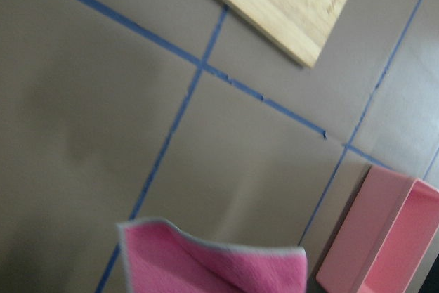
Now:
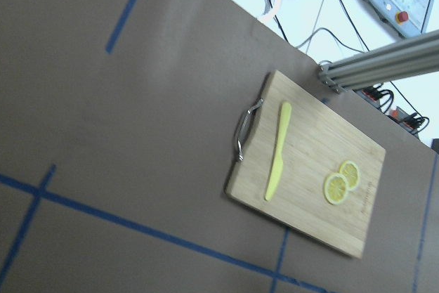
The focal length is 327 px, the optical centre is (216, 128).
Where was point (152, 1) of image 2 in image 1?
out of view
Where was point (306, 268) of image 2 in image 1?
[244, 65]
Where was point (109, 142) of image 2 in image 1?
out of view
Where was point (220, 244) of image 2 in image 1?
[124, 3]
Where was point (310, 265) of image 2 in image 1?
[250, 64]
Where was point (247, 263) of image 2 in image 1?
[164, 40]
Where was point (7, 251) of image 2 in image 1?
out of view
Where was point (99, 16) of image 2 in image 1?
out of view
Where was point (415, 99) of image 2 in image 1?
out of view
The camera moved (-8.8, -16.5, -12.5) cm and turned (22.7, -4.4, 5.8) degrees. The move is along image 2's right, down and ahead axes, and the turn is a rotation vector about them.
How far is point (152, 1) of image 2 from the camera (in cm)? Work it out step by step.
In image 1: out of view, so can't triangulate
Estimated depth ≈ 50.7 cm
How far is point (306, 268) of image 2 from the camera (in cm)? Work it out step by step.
In image 1: (244, 65)
Lens distortion: small
Corrected for the turn = (244, 65) rotated by (-22.7, 4.4, -5.8) degrees = (270, 192)
Shift in y = 192 - 268 = -76 px
Pixels from centre = 192 - 128 = 64 px
Depth = (focal length * move down - pixels from centre * move ahead) / shift = (327 * (-16.5) - 64 * (-12.5)) / (-76) = (-5395.5 - (-800)) / (-76) = -4595.5 / (-76) = 60.5 cm
